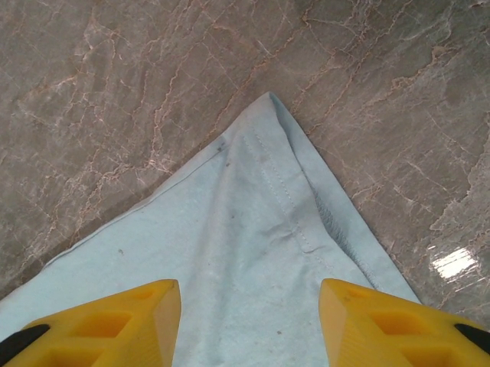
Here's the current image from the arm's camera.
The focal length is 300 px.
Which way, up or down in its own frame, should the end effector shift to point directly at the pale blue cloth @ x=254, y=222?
down
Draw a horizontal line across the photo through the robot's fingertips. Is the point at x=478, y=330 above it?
no
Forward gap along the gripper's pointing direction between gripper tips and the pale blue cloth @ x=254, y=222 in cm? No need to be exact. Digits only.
8
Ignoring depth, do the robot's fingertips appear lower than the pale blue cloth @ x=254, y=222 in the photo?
yes
